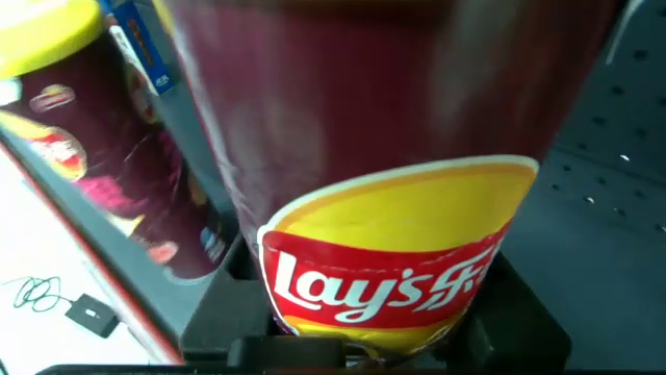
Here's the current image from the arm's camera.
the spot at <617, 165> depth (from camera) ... 26 centimetres
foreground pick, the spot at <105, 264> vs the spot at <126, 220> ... the spot at <126, 220>
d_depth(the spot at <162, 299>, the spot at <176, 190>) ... 6 centimetres
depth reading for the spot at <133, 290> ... 30 centimetres
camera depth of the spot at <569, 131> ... 26 centimetres
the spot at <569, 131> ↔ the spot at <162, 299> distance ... 36 centimetres
